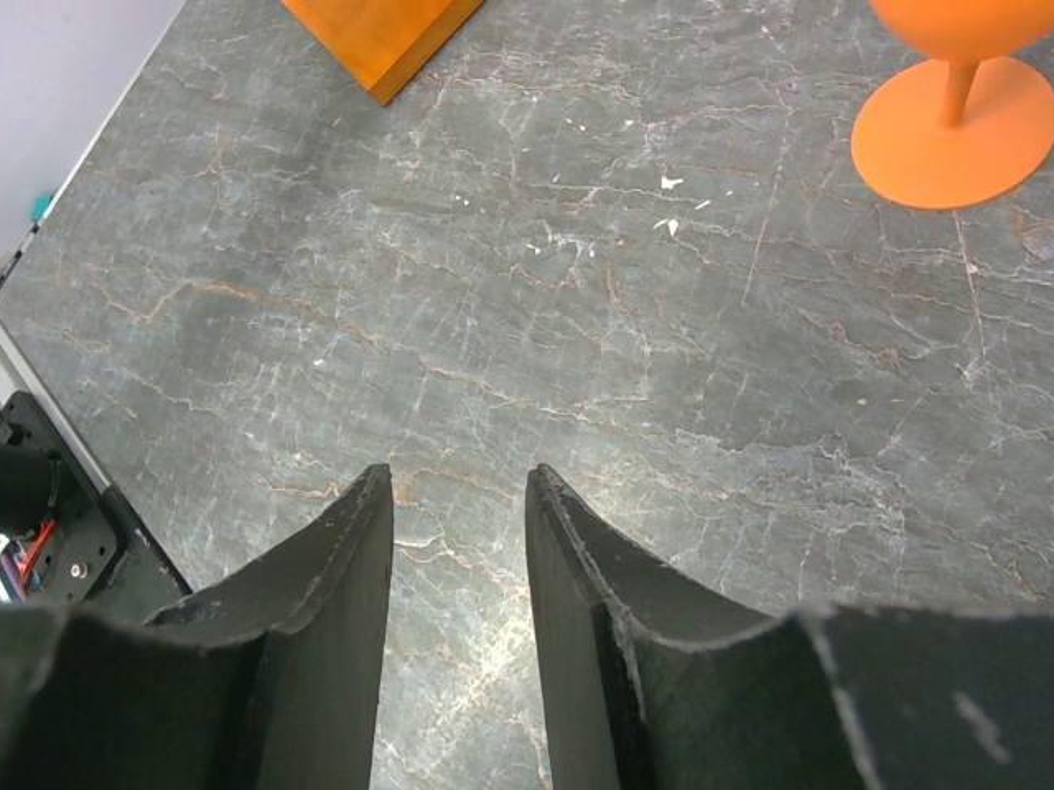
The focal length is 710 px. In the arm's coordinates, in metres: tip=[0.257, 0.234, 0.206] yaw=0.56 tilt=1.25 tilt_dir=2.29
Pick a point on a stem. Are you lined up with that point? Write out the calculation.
Stem: at (956, 114)
Going straight down, the gripper lands at: (661, 560)
Offset right in the image ≈ 0.142 m
Offset up in the image ≈ 0.174 m
Image right, in the arm's axes = (cos(yaw), sin(yaw)) = (cos(0.56), sin(0.56)) = (0.847, 0.531)
Image up, in the arm's axes = (-sin(yaw), cos(yaw)) = (-0.531, 0.847)
Move = offset right × image right + offset up × image up = 0.142 × (0.847, 0.531) + 0.174 × (-0.531, 0.847) = (0.028, 0.223) m
Target = tip + move = (0.257, 0.234) + (0.028, 0.223) = (0.285, 0.457) m
Length of the move = √(0.028² + 0.223²) = 0.225 m
Lined up (within 0.02 m)? 0.225 ≥ 0.02, so no
